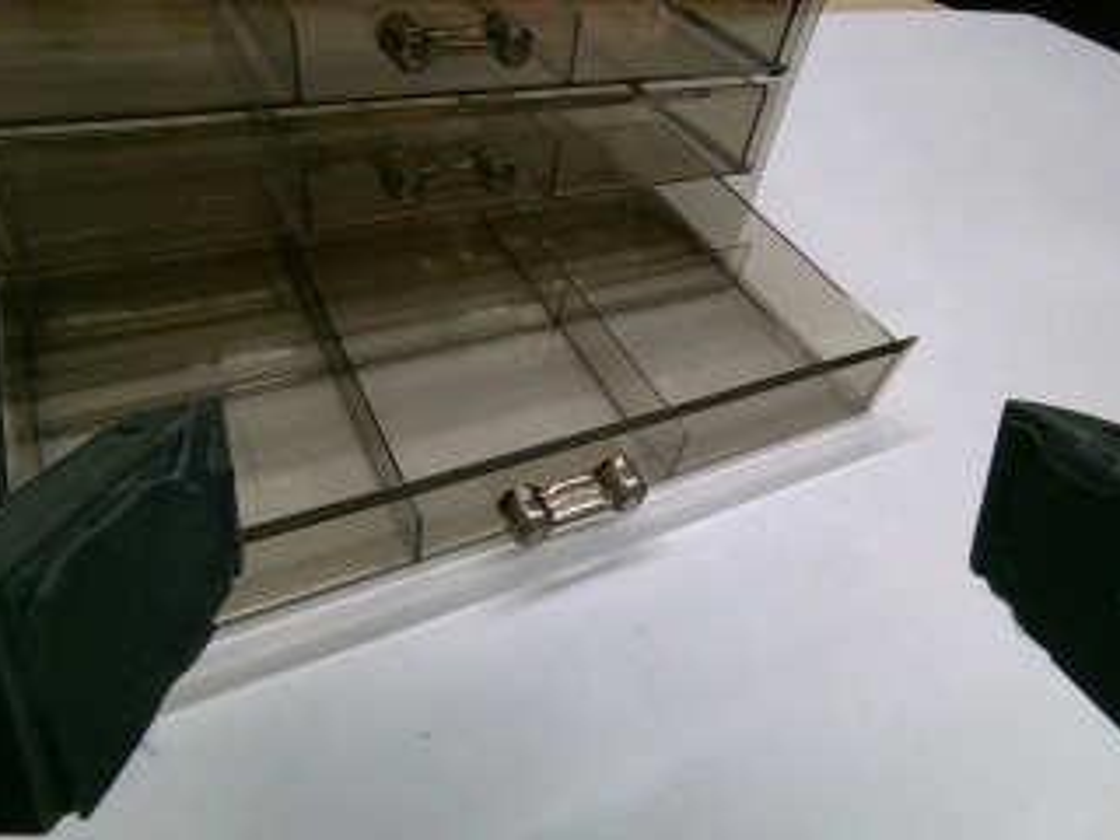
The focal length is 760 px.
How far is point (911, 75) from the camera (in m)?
0.47
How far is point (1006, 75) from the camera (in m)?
0.50
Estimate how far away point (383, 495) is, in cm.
15.3
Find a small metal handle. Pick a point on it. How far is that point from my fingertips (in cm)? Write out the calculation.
Where the fingertips would meet: pixel (621, 470), depth ≈ 11.4 cm
Small metal handle: pixel (572, 502), depth ≈ 17.6 cm
Forward = object depth - fingertip depth = 17.6 - 11.4 = 6.2 cm
Right of the fingertips ≈ -0.6 cm
Down from the fingertips ≈ 1.1 cm
Distance = √(forward² + right² + down²) = √(6.2² + (-0.6)² + 1.1²) = 6.3 cm
